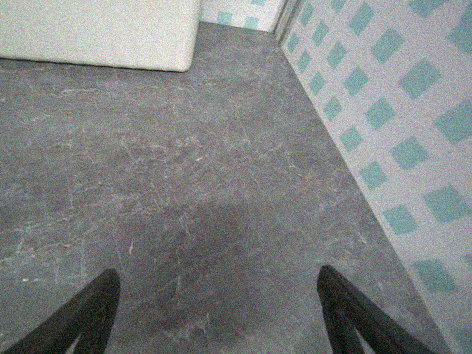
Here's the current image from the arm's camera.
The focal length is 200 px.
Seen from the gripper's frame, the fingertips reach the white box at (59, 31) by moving 6.2 inches to the left, 4.6 inches up and 6.7 inches forward.
